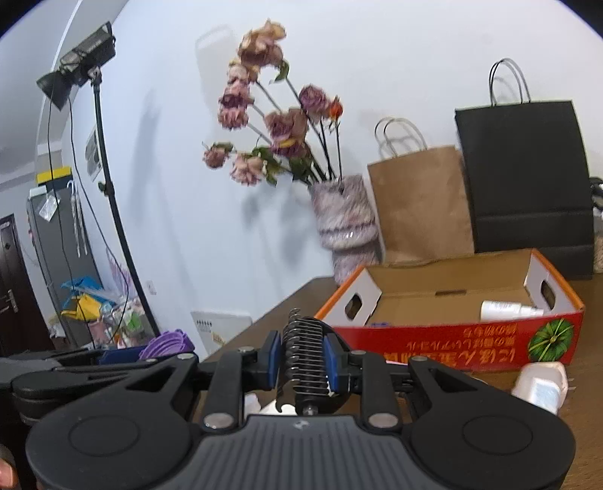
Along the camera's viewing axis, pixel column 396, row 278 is 50 centimetres out.
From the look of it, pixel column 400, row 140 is 55 centimetres from the camera.
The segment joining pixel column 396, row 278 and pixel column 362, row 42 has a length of 56 centimetres.
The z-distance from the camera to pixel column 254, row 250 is 92 centimetres.
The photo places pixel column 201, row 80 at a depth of 78 centimetres.
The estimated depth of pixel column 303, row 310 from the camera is 58 centimetres.
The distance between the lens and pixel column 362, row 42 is 49 centimetres.
